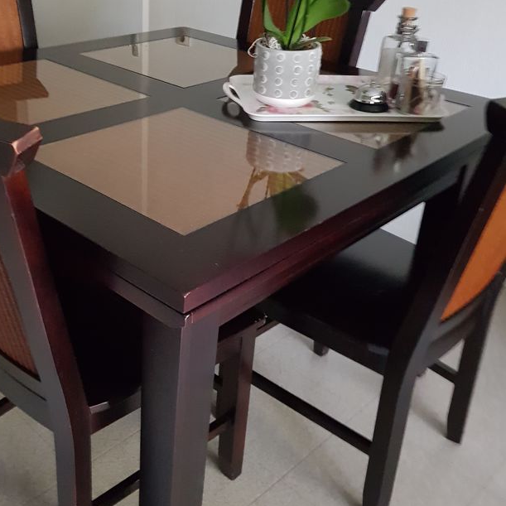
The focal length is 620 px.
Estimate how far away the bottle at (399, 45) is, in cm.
142.5
